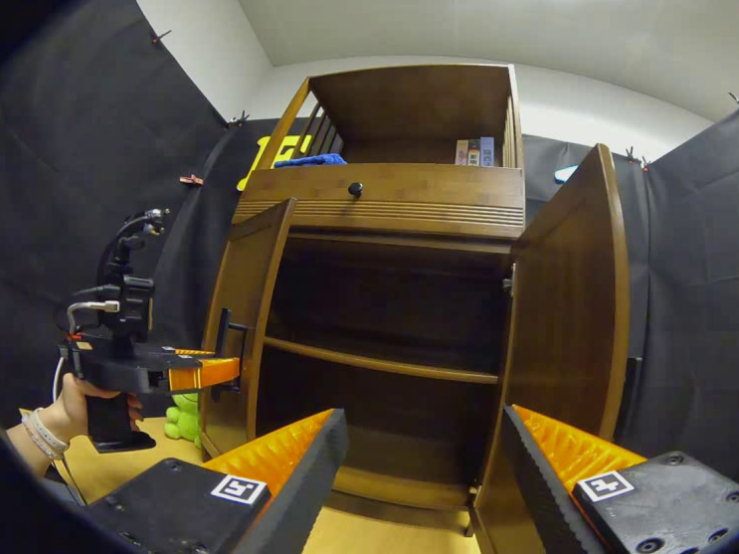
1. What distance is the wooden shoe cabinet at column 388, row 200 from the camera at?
55.5 centimeters.
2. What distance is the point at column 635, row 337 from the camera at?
84.0 centimeters.
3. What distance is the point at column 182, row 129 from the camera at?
110.4 centimeters.
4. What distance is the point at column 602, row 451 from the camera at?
7.4 centimeters.
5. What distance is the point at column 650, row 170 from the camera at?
93.3 centimeters.
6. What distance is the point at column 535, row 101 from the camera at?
147.8 centimeters.
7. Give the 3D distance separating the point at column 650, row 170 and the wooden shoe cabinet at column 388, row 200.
Approximately 132.1 centimeters.
